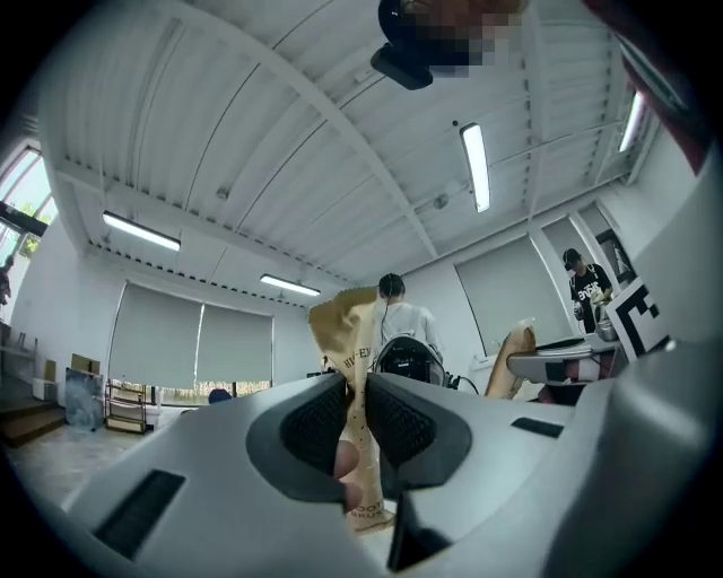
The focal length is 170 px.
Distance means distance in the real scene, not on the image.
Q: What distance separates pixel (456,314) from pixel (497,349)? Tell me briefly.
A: That's roughly 0.91 meters.
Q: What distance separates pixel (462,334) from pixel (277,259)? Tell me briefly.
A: That's roughly 3.26 meters.
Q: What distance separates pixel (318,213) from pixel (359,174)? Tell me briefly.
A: That's roughly 0.71 meters.
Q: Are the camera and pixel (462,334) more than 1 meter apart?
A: Yes.
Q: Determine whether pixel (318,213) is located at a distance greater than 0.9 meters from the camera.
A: Yes.
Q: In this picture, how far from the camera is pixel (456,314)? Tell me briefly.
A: That's 2.74 meters.
